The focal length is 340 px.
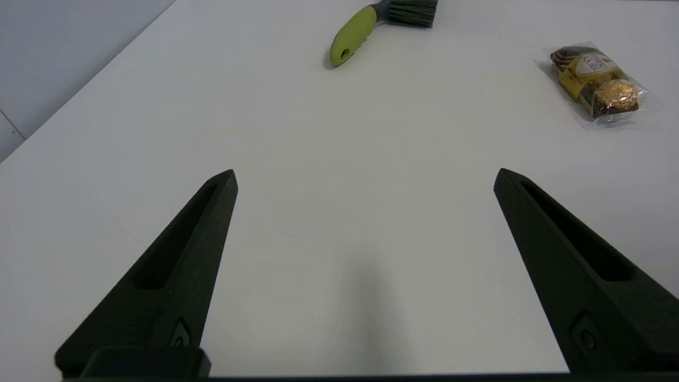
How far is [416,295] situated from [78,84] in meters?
0.409

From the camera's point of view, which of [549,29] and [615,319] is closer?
[615,319]

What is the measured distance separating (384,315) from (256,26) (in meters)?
0.435

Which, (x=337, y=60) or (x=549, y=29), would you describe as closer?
(x=337, y=60)

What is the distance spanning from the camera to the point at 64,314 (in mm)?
193

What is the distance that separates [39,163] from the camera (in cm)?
27.8

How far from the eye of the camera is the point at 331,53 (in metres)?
0.370

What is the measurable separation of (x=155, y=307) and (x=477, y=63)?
0.423m

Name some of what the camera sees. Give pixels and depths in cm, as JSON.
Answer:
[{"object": "brush", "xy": [361, 29], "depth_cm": 40.0}]

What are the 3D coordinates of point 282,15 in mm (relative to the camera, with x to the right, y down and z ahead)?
(-91, -264, 500)

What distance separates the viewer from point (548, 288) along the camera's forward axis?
91mm

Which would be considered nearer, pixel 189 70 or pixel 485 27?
pixel 189 70

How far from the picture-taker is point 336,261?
21.8 cm

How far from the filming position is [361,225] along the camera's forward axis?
0.236 meters

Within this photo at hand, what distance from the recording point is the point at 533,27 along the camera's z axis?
0.476 metres

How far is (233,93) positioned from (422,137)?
0.644 feet

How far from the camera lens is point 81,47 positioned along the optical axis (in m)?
0.367

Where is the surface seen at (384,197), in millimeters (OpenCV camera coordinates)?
(30, 1, 254)
